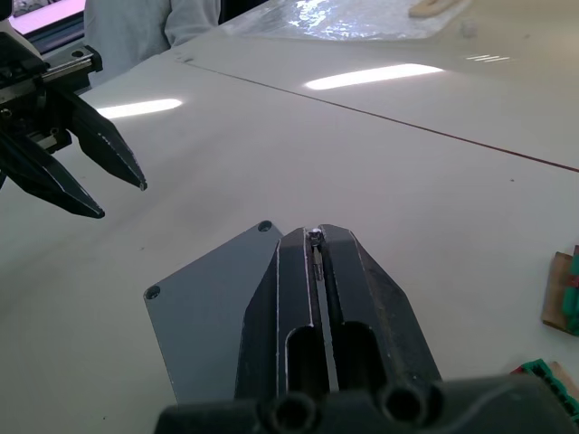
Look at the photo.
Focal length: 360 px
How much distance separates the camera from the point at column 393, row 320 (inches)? The depth of the point at column 393, row 320 is 2.5in.
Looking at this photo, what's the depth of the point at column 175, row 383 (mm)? From the viewpoint of this photo, the point at column 175, row 383 is 121mm away.
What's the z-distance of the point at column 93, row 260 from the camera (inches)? The point at column 93, row 260 lies at roughly 10.9in from the camera.
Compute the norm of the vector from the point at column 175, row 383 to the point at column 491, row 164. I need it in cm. The distance separating the point at column 175, row 383 and the point at column 491, row 164 is roughly 24.1cm.
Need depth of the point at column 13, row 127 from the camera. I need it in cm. Measured from the camera, the point at column 13, row 127 is 18.8cm away.
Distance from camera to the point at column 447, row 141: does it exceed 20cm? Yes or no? Yes
